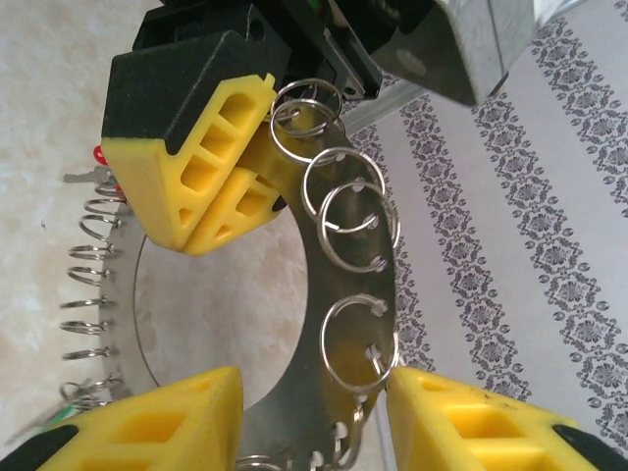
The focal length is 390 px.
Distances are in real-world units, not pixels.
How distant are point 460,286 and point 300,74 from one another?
0.61 m

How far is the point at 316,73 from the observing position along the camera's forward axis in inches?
5.22

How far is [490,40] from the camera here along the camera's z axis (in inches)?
3.36

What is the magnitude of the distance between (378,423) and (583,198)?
490 mm

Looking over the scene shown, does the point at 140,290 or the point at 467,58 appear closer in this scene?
the point at 467,58

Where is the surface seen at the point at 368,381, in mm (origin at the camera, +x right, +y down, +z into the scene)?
(13, 35, 94)

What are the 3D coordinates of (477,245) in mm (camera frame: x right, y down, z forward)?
(287, 11, 677)

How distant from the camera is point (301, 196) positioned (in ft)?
0.37

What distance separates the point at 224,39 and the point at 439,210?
69.1 centimetres

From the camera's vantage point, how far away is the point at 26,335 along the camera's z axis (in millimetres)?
286

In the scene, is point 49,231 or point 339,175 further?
point 49,231

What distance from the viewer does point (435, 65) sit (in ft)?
0.32

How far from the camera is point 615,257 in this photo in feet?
1.81

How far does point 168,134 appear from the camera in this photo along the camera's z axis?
0.348ft

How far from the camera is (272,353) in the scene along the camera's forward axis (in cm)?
49.5

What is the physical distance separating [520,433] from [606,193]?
26.55 inches

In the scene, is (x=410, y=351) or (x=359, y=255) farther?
(x=410, y=351)

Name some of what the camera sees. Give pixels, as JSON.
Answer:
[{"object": "keyring", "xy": [325, 339]}]
